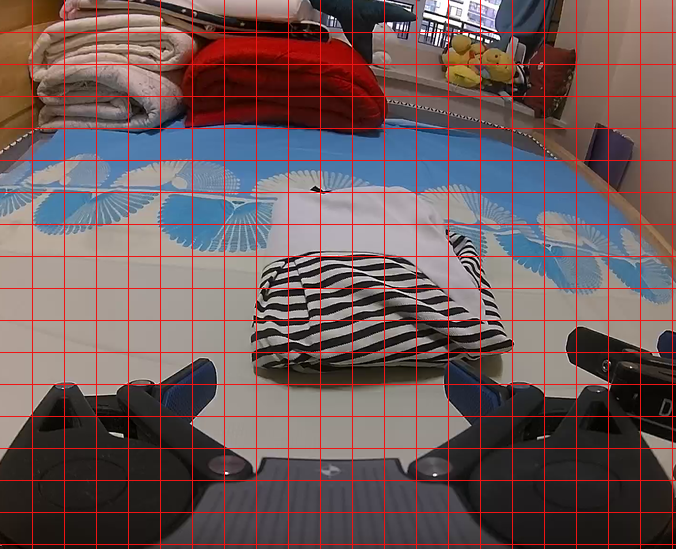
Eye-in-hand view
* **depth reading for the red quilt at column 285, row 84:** 81.9 centimetres.
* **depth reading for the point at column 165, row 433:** 6.6 centimetres.
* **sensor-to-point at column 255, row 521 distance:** 4.5 centimetres.
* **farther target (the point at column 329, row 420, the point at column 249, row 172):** The point at column 249, row 172.
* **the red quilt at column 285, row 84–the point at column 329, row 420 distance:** 82.6 centimetres.
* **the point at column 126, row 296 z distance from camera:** 38.0 centimetres.
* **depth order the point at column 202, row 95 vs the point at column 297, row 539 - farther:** The point at column 202, row 95.
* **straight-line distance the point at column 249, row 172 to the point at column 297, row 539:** 70.1 centimetres.
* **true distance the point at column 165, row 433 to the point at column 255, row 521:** 3.3 centimetres.
